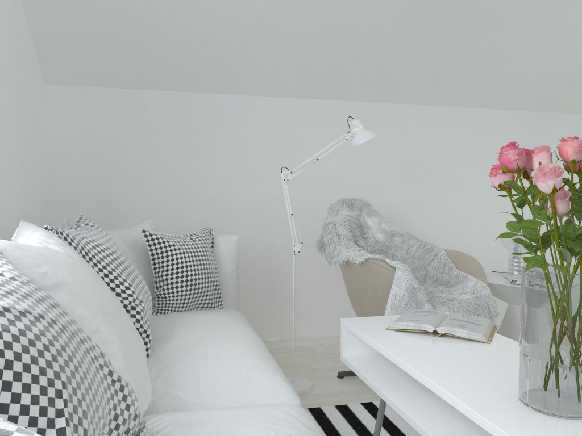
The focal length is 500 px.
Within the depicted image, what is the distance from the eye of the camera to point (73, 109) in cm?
302

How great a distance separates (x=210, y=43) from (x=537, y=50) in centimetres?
208

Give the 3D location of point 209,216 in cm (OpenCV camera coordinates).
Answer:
(-53, -1, 325)

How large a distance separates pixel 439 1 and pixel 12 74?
7.30 feet

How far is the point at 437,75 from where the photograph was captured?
333 cm

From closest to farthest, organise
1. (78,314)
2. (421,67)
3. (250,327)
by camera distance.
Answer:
1. (78,314)
2. (250,327)
3. (421,67)

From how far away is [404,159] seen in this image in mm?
3571

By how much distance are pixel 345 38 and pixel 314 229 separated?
1.24 meters

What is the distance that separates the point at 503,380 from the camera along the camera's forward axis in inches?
50.5

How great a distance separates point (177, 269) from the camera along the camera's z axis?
7.33 feet

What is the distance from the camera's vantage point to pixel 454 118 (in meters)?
3.65

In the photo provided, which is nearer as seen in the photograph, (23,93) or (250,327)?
(250,327)

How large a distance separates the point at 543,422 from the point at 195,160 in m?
2.57

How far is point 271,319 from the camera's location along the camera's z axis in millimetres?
3383

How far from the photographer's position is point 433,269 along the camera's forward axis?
277cm

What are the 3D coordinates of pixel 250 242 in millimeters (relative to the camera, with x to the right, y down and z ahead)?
(-264, 159, 3324)

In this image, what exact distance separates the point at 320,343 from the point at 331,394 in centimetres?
84

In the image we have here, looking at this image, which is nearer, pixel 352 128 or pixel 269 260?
pixel 352 128

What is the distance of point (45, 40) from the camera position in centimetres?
270

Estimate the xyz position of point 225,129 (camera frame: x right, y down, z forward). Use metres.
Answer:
(-0.42, -0.57, 3.25)

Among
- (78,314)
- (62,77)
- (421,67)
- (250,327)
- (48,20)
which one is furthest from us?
(421,67)

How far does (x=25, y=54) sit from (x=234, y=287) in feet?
5.19

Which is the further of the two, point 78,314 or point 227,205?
point 227,205
